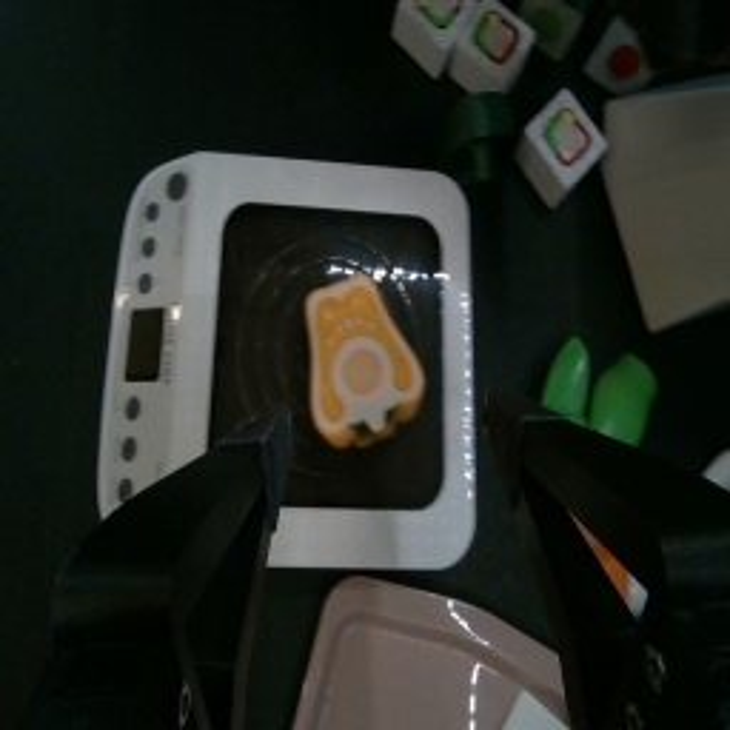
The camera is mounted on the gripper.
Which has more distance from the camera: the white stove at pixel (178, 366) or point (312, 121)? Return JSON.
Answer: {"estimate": "point (312, 121)"}
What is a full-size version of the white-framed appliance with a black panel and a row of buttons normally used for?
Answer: It is normally used for heating and cooking food.
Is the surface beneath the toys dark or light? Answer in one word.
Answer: Dark
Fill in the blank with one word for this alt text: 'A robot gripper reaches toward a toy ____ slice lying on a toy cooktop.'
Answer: Pepper
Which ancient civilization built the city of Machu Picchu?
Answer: The Inca
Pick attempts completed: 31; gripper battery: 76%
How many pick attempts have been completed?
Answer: 31 pick attempts have been completed.
